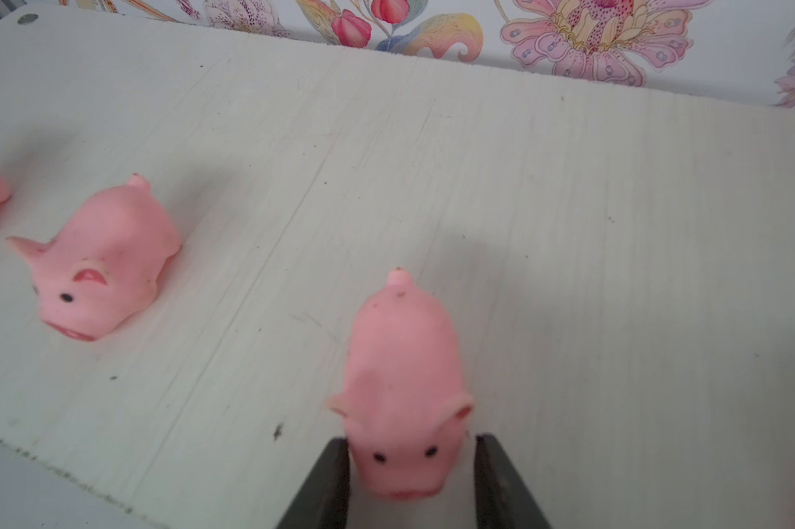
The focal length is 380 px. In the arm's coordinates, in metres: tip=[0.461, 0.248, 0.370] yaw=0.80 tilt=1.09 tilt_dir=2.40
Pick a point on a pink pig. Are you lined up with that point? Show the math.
Pink pig: at (99, 265)
Where the gripper would land if lowered vertically: (413, 460)
Offset right in the image ~ -0.087 m
Offset up in the image ~ 0.042 m
Image right, in the arm's axes = (cos(yaw), sin(yaw)) = (cos(0.80), sin(0.80)) = (0.697, 0.717)
Image up, in the arm's axes = (-sin(yaw), cos(yaw)) = (-0.717, 0.697)
Move = offset right * image right + offset up * image up = -0.087 * (0.697, 0.717) + 0.042 * (-0.717, 0.697) = (-0.091, -0.033) m
New position = tip + move = (0.461, 0.248) + (-0.091, -0.033) = (0.370, 0.215) m
Distance to move = sqrt((-0.091)**2 + (-0.033)**2) = 0.097 m
Lined up (within 0.02 m)? 0.097 >= 0.02, so no
